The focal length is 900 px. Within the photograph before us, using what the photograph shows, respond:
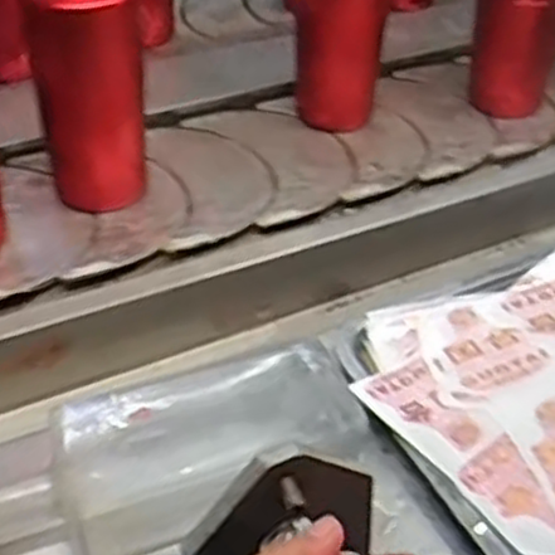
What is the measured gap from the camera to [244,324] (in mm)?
711

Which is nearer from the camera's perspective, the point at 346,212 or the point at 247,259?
the point at 247,259

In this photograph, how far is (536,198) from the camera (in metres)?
0.832

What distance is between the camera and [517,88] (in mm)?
854

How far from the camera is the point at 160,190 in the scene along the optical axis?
769 millimetres

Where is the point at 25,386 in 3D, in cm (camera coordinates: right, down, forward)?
(-17.4, 7.5, 65.0)

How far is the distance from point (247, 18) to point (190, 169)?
0.317 metres

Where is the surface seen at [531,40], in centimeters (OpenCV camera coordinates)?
(23.7, -22.0, 81.1)

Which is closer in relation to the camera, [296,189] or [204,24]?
[296,189]

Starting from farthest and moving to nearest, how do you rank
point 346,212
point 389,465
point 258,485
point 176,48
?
1. point 176,48
2. point 346,212
3. point 389,465
4. point 258,485

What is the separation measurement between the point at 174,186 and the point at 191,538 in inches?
15.59

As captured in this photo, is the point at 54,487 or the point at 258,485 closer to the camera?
the point at 258,485

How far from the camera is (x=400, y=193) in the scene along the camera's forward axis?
0.769m

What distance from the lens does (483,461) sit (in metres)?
0.569

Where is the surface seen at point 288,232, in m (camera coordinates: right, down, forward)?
(0.009, -0.036, 0.713)

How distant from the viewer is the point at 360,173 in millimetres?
789

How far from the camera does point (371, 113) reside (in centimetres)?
85.6

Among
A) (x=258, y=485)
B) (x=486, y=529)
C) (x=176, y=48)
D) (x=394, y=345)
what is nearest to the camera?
(x=258, y=485)

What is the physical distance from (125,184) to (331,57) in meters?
0.216

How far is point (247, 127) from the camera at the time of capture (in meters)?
0.851

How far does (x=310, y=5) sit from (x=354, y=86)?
0.287 feet

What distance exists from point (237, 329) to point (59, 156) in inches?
7.73

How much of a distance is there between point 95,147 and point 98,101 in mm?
42
